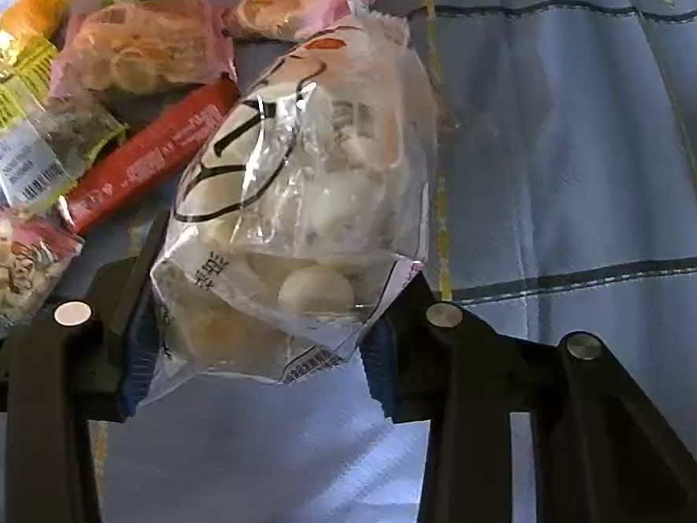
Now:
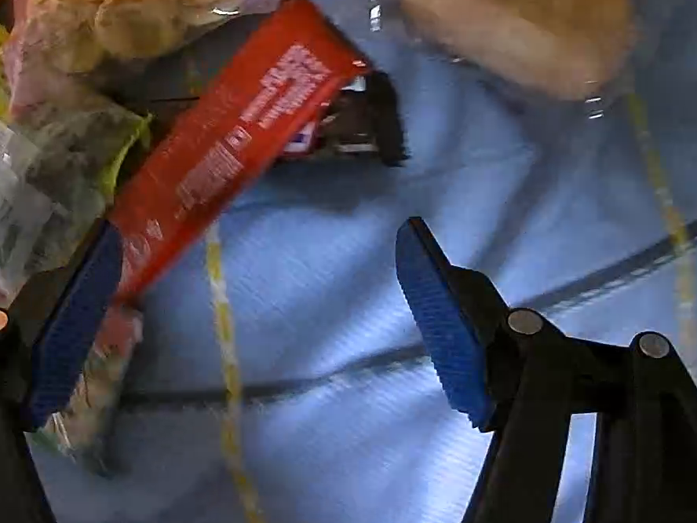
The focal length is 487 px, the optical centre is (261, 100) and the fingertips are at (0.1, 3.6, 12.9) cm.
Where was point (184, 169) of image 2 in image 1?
[134, 159]
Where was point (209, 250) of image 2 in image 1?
[138, 217]
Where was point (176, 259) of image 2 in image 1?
[115, 211]
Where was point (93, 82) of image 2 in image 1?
[100, 97]
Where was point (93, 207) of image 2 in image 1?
[78, 168]
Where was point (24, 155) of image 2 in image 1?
[47, 125]
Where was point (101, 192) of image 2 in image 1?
[85, 160]
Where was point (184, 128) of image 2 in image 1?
[141, 136]
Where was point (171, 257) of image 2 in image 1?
[112, 209]
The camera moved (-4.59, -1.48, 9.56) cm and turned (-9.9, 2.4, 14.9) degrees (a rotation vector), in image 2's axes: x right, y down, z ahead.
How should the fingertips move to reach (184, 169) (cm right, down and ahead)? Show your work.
Match in image 1: (134, 159)
Lens distortion: small
With the camera's turn undone = (134, 159) rotated by (9.9, -2.4, -14.9) degrees = (122, 109)
Parallax in x = 122 - 184 = -62 px
Pixels from centre = 122 - 261 = -139 px
Depth = (focal length * move right - pixels from centre * move ahead) / parallax = (487 * (-4.59) - (-139) * 9.56) / (-62) = (-2235.33 - (-1328.84)) / (-62) = -906.49 / (-62) = 14.6 cm
Right of the camera = (x - centre x) * depth / focal length = (184 - 261) * 14.6 / 487 = -2.3 cm
Down from the camera = (y - centre y) * depth / focal length = (169 - 100) * 14.6 / 487 = 2.1 cm
Offset = (right, down, depth) - fingertips = (-2.3, 2.1, 14.6) - (0.1, 3.6, 12.9) = (-2.4, -1.5, 1.7) cm
Between the fingers? no
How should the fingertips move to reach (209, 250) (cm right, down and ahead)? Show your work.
Match in image 1: (138, 217)
Lens distortion: small
With the camera's turn undone = (138, 217) rotated by (9.9, -2.4, -14.9) degrees = (143, 162)
Parallax in y = 162 - 250 = -88 px
Pixels from centre = 162 - 100 = 62 px
Depth = (focal length * move down - pixels from centre * move ahead) / parallax = (487 * (-1.48) - 62 * 9.56) / (-88) = (-720.76 - 592.72) / (-88) = -1313.48 / (-88) = 14.9 cm
Right of the camera: about -1.6 cm
Down from the camera: about 4.8 cm
Offset = (right, down, depth) - fingertips = (-1.6, 4.8, 14.9) - (0.1, 3.6, 12.9) = (-1.7, 1.2, 2.0) cm
Between the fingers? no
